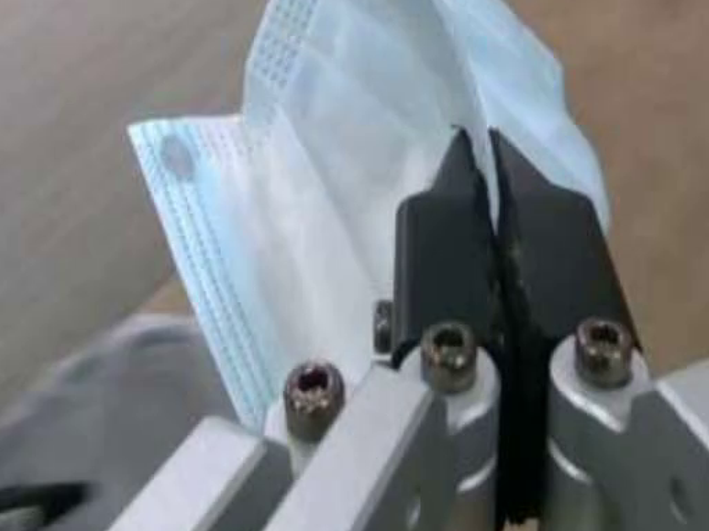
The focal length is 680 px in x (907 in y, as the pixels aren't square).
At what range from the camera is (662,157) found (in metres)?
0.711

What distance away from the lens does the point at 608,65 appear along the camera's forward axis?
0.827 meters

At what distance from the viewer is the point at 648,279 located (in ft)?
2.103

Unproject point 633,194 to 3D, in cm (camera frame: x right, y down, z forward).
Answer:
(30.7, -5.8, 70.4)

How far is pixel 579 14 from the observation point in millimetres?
914

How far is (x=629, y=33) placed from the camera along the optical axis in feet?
2.768

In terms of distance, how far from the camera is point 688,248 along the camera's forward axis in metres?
0.638

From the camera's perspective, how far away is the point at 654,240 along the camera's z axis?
66.1cm

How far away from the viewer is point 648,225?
2.210 ft

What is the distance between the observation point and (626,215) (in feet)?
2.269
